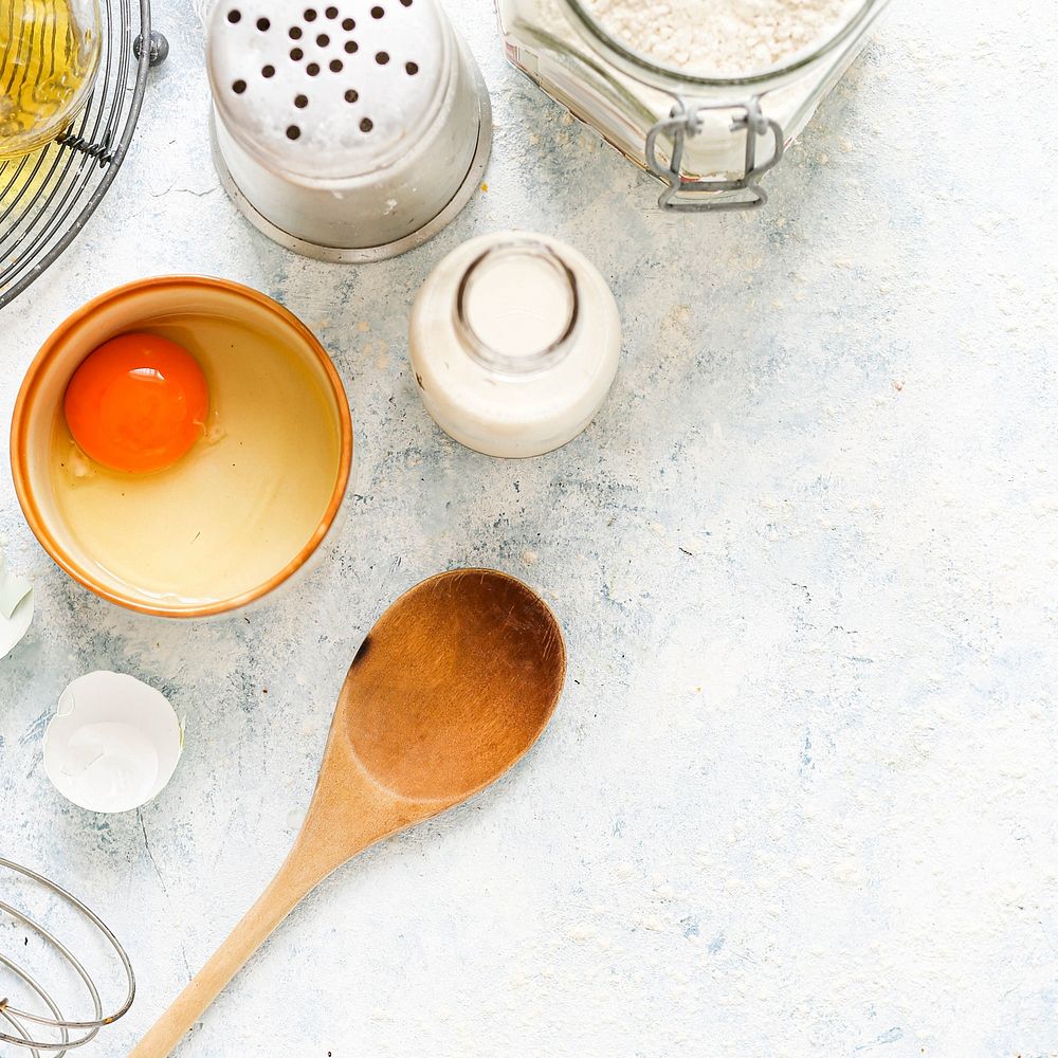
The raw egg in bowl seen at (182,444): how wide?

10.2 cm

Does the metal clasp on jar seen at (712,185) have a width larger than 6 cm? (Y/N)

N

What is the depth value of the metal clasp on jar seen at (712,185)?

41.6 cm

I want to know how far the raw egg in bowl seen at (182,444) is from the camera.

47.5 cm

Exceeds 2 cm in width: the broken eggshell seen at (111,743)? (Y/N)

Y

